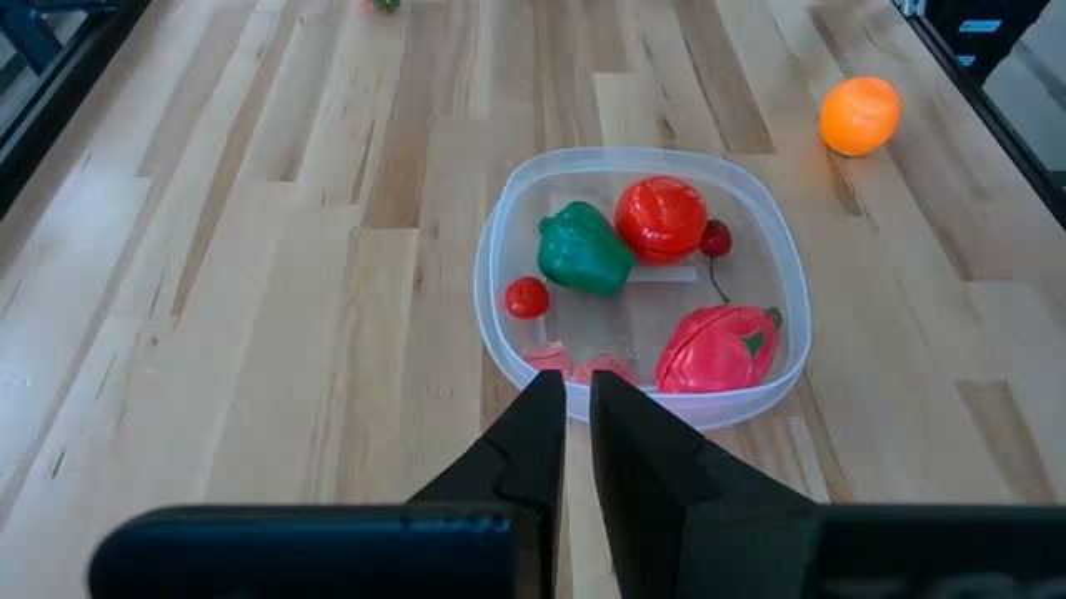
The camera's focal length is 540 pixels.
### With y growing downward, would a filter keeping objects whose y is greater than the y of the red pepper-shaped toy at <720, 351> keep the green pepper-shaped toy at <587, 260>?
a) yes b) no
b

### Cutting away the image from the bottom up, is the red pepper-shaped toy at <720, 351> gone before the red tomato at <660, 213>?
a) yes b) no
a

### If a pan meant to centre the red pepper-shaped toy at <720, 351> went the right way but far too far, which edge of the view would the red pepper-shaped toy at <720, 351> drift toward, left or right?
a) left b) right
a

